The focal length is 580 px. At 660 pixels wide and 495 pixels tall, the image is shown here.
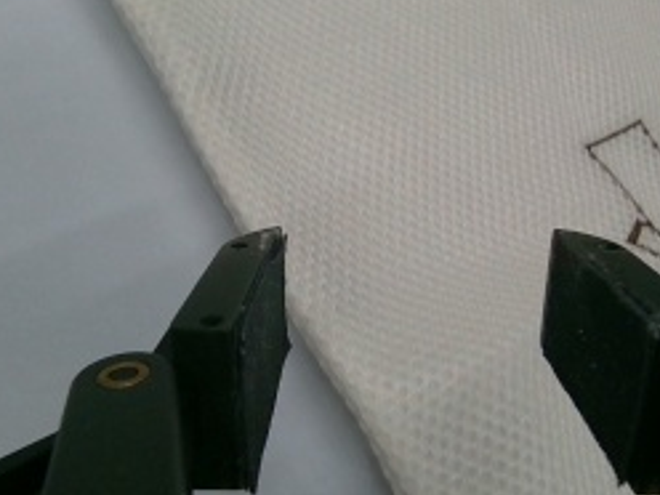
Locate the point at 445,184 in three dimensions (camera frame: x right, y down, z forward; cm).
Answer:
(3.9, -2.1, 19.5)

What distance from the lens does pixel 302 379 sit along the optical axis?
156 mm

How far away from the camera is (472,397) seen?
166mm

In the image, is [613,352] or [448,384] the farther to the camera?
[448,384]

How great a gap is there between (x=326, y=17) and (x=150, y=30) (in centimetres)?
6.1

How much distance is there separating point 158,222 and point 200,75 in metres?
0.053

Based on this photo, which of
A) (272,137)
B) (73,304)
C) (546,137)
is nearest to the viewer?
(73,304)

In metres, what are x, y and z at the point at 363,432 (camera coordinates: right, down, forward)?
(0.009, 0.050, 0.155)

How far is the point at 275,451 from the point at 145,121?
0.336 ft

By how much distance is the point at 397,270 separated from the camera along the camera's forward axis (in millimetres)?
177

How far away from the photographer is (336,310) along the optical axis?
0.167 metres

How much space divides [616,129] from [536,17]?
5.7 centimetres

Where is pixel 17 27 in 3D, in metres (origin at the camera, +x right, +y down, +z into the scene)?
(-0.092, -0.065, 0.176)

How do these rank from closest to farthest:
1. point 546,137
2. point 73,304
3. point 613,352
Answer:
1. point 613,352
2. point 73,304
3. point 546,137

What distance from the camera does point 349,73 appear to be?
20.3cm

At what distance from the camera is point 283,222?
0.568 feet

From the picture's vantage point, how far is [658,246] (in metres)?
0.211

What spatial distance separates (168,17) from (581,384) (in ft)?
0.548

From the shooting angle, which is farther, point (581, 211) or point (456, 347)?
point (581, 211)

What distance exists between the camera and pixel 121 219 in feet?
0.529

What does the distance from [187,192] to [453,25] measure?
126mm

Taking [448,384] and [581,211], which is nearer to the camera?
[448,384]

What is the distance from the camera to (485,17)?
23.0 cm
